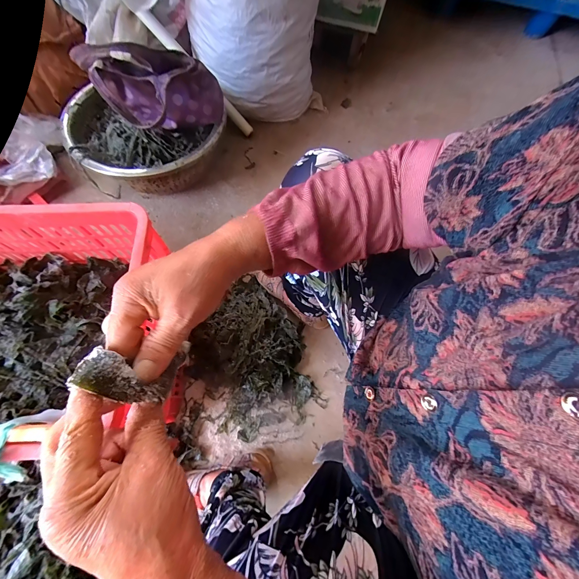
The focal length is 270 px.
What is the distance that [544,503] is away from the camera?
0.137m

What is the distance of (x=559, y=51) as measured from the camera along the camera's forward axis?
1.113m

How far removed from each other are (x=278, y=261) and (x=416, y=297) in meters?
0.139

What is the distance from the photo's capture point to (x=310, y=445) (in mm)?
583

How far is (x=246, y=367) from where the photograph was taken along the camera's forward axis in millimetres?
606

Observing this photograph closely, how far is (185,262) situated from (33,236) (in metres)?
0.488

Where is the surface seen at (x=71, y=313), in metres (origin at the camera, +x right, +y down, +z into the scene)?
(-0.403, 0.044, 0.502)

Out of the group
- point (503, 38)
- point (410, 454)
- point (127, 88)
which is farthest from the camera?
point (503, 38)

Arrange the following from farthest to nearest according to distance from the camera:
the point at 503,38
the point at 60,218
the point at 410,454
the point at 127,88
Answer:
the point at 503,38 → the point at 127,88 → the point at 60,218 → the point at 410,454

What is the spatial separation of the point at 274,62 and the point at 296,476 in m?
1.044

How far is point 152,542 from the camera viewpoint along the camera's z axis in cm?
13.4

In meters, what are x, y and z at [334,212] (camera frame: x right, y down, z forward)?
(0.038, -0.065, 0.229)

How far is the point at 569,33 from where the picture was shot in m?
1.158

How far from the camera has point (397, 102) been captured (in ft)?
3.468

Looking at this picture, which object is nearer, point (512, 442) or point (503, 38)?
point (512, 442)

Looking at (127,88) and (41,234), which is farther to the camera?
(127,88)

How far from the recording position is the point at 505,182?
0.570ft

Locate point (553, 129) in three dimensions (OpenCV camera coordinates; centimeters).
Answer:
(14.8, -9.0, 15.2)

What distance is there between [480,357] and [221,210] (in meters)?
0.773

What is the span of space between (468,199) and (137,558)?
0.940 feet

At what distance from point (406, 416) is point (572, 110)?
23.8 cm

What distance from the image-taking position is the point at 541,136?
0.157m
